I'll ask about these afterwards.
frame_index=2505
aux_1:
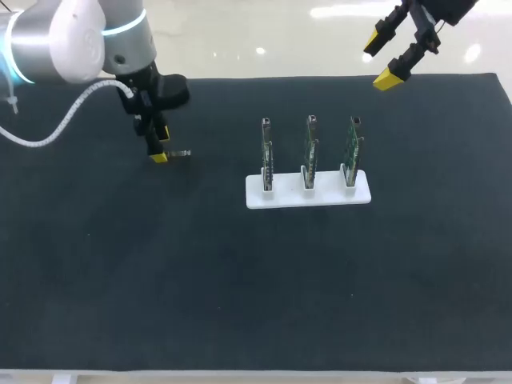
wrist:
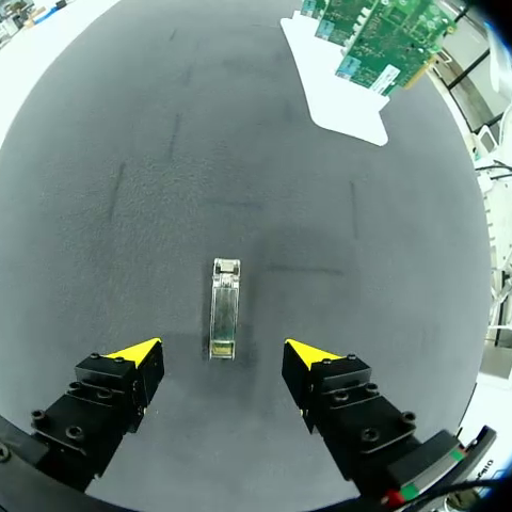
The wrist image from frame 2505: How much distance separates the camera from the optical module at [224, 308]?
around 12.6 cm
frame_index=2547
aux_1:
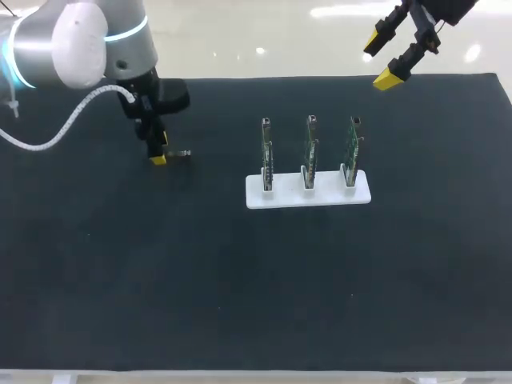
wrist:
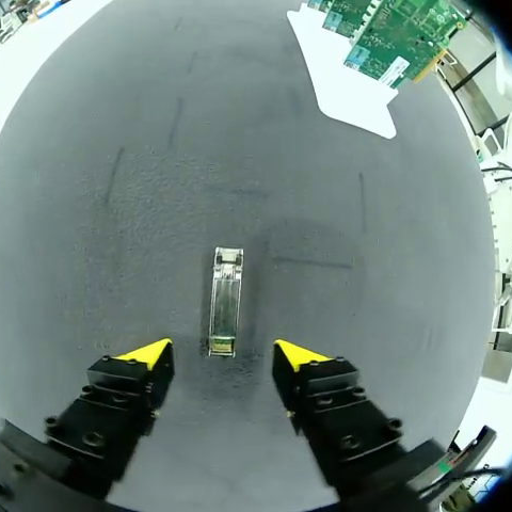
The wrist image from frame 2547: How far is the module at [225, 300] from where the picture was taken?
around 11.8 cm
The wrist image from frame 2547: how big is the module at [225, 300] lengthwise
around 5.9 cm
